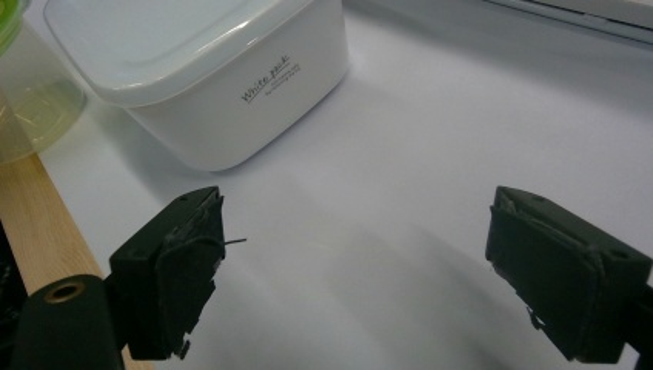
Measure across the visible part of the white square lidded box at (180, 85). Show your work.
Actual span ≈ 10.5 cm
Edges: (88, 85), (336, 85)
Span in pixels = 336 − 88 = 248 px
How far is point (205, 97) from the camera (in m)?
0.12
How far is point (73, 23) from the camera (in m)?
0.14
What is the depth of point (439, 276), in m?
0.12
